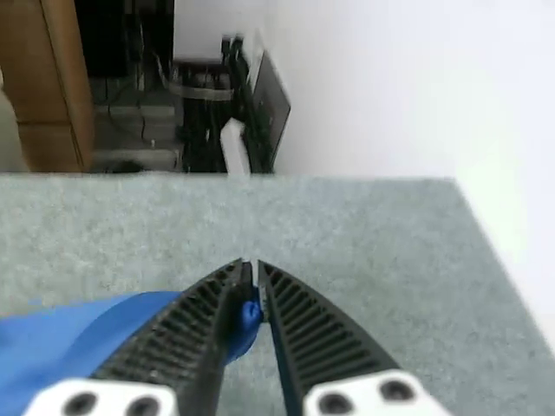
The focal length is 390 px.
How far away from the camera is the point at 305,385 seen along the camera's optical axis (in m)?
0.083

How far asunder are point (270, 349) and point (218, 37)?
3.623 ft

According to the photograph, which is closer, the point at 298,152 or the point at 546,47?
the point at 546,47

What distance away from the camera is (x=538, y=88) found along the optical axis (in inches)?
16.56

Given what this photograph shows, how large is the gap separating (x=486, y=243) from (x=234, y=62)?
3.098ft

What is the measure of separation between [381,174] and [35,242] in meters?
0.516

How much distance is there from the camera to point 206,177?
0.456m

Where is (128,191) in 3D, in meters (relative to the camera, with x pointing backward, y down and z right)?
(-0.425, -0.012, -0.155)

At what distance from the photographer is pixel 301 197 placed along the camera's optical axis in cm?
46.4

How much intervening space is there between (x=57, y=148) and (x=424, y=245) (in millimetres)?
929

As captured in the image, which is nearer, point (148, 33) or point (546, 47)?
point (546, 47)

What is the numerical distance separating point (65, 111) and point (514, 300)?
963mm

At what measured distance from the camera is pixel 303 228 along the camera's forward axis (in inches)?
17.31

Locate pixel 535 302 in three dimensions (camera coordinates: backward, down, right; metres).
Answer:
(-0.437, 0.110, 0.292)

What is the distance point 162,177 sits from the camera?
444 mm

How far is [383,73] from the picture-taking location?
0.643 meters

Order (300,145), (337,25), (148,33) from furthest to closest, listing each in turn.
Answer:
(148,33)
(300,145)
(337,25)

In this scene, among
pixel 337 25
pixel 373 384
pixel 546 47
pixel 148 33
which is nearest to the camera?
pixel 373 384

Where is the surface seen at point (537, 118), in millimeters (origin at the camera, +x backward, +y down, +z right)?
(-426, -91, 285)

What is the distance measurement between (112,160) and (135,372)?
1.219m

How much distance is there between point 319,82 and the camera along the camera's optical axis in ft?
2.715

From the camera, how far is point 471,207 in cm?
50.5

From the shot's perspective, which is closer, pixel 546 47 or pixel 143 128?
pixel 546 47
